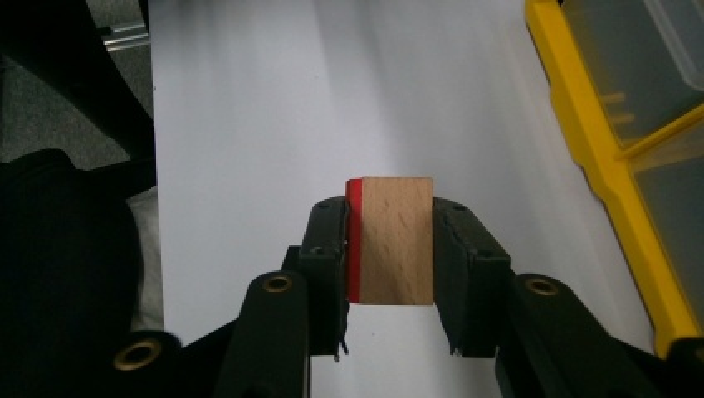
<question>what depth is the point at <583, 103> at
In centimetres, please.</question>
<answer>The point at <583, 103> sits about 23 cm away.</answer>
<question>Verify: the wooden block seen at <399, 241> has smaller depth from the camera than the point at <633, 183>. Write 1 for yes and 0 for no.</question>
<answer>1</answer>
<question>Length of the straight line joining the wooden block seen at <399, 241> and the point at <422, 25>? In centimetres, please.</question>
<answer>I get 25 cm.</answer>
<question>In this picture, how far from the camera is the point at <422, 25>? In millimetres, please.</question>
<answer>I'd say 279 mm.</answer>
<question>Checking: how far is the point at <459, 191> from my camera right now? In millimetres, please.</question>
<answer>That's 244 mm.</answer>
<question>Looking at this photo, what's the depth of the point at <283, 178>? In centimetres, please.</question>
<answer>Roughly 25 cm.</answer>
